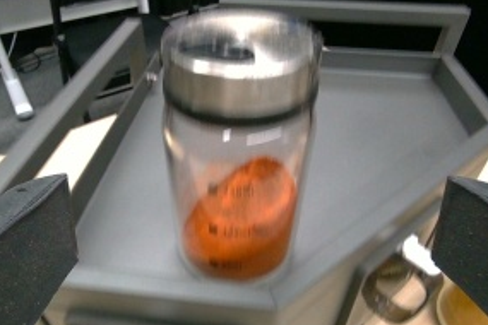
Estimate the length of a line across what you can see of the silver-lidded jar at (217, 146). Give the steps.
Physical size ≈ 5.6 cm
Edge pixels: (166, 146), (309, 146)
Size in the image = 309 - 166 = 143 px
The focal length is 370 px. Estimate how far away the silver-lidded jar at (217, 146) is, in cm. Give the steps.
Distance from the camera = focal length × physical size / size in the image = 370 × 5.6 / 143 = 14.5 cm
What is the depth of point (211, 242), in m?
0.157
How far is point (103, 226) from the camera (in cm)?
21.5
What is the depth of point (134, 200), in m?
0.229
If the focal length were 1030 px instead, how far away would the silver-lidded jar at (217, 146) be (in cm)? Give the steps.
Distance from the camera = focal length × physical size / size in the image = 1030 × 5.6 / 143 = 40.3 cm
